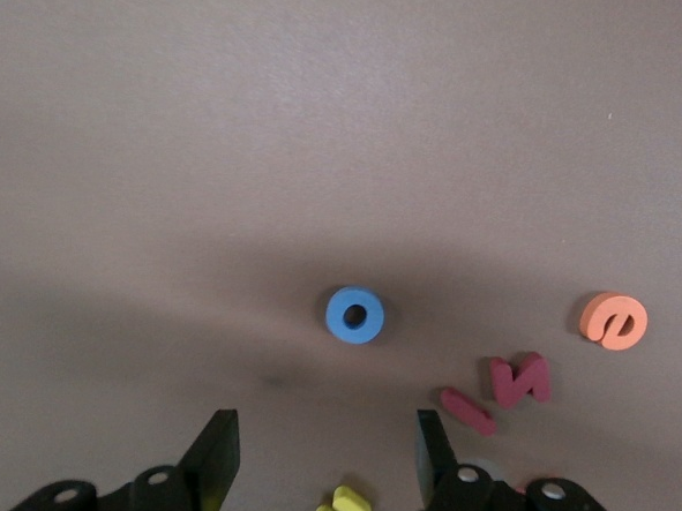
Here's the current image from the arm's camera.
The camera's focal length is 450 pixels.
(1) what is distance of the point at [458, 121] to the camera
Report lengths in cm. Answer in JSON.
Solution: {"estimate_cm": 18.4}
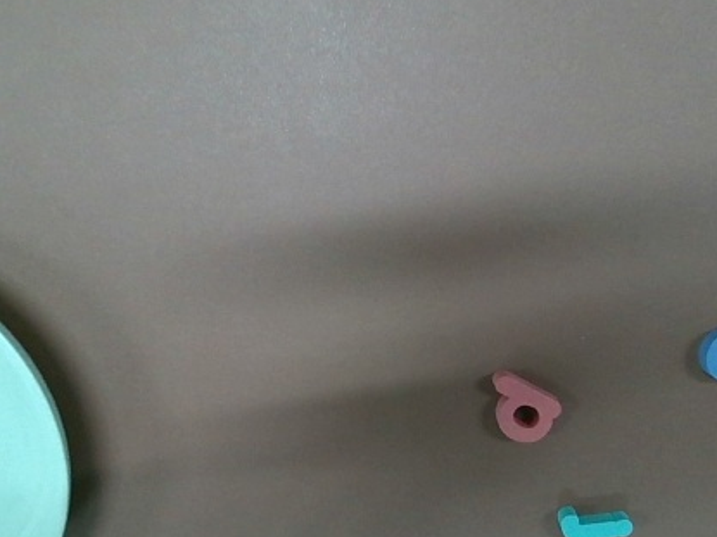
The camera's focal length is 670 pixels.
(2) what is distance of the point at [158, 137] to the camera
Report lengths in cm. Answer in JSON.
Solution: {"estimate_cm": 27.9}
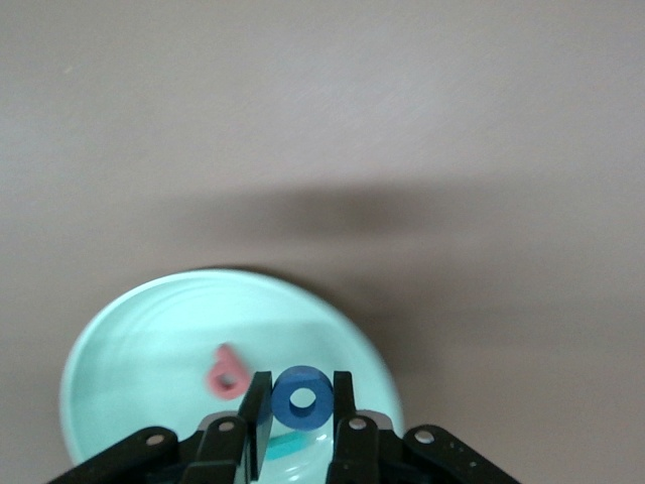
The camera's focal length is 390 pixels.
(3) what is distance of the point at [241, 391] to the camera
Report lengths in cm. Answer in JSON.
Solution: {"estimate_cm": 23.8}
